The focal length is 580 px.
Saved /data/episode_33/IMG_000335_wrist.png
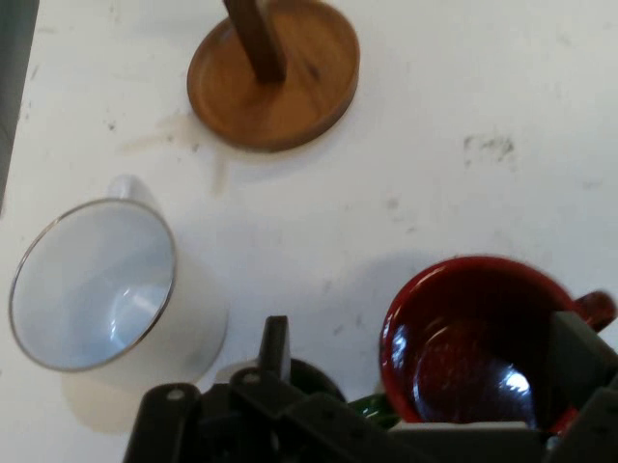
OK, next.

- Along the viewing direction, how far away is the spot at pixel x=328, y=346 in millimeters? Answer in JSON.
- {"result_mm": 390}
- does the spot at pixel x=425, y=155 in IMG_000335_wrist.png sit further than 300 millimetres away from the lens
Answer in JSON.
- {"result": true}
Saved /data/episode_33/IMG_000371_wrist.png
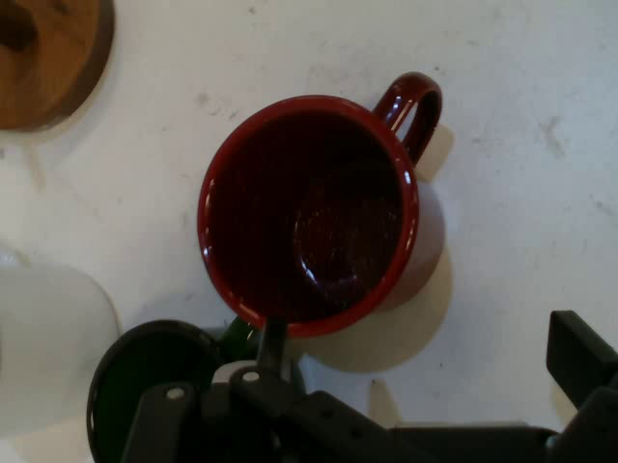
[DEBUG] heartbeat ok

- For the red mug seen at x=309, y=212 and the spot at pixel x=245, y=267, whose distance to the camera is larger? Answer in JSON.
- {"result": "red mug seen at x=309, y=212"}
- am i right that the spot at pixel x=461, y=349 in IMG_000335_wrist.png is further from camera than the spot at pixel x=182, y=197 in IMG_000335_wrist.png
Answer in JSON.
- {"result": false}
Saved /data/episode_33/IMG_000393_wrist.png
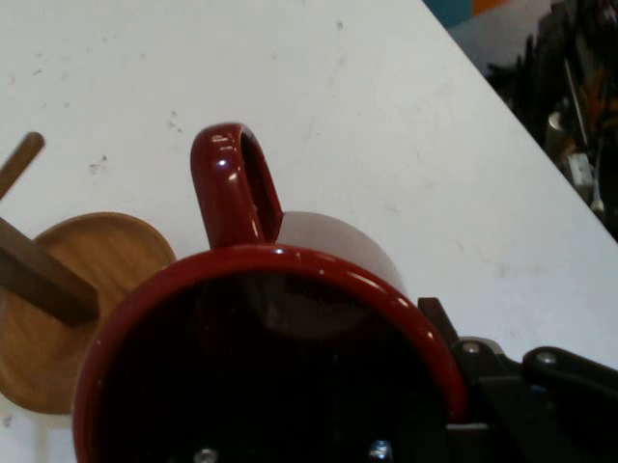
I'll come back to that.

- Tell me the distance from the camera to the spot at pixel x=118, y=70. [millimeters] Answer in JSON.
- {"result_mm": 540}
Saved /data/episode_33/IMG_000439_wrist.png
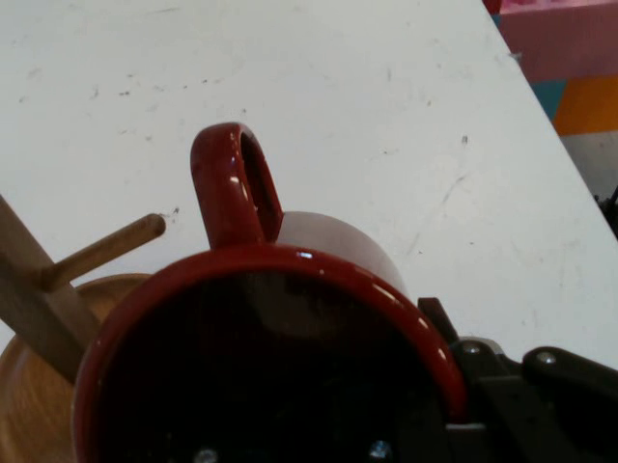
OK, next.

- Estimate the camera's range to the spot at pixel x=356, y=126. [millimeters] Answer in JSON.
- {"result_mm": 479}
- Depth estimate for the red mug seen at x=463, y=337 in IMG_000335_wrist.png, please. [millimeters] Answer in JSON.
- {"result_mm": 368}
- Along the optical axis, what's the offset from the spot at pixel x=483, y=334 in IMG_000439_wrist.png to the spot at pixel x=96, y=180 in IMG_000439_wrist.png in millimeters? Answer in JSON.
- {"result_mm": 105}
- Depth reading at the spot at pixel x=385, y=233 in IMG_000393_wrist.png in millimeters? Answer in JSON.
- {"result_mm": 394}
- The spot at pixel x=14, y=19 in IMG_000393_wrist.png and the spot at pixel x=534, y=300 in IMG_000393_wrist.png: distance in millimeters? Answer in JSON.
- {"result_mm": 579}
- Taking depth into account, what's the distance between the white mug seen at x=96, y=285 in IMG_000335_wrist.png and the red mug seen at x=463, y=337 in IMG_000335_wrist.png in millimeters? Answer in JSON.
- {"result_mm": 252}
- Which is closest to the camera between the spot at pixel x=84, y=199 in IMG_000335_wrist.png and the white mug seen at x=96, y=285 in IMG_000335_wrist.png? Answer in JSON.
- {"result": "white mug seen at x=96, y=285 in IMG_000335_wrist.png"}
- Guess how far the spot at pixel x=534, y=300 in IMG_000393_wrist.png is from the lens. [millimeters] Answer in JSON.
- {"result_mm": 350}
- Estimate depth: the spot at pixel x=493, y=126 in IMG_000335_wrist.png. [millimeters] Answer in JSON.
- {"result_mm": 426}
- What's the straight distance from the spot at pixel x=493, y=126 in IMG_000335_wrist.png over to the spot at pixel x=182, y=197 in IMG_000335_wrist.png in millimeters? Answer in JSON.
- {"result_mm": 245}
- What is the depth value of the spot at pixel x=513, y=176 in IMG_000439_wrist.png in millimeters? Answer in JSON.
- {"result_mm": 435}
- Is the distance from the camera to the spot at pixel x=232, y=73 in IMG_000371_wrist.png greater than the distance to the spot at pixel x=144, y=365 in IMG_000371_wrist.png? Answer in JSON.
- {"result": true}
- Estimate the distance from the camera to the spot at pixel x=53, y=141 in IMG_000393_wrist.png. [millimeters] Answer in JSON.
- {"result_mm": 516}
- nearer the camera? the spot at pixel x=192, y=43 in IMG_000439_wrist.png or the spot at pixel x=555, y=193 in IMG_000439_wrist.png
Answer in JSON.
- {"result": "spot at pixel x=555, y=193 in IMG_000439_wrist.png"}
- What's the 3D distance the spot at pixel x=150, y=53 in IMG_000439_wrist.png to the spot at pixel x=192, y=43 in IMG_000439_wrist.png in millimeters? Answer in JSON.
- {"result_mm": 41}
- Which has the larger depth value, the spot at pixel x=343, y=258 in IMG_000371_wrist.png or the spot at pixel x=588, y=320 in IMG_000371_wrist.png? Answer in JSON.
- {"result": "spot at pixel x=343, y=258 in IMG_000371_wrist.png"}
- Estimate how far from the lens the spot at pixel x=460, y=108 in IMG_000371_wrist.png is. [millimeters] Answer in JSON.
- {"result_mm": 301}
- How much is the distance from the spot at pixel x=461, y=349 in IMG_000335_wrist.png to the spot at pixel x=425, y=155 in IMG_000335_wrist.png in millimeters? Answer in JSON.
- {"result_mm": 146}
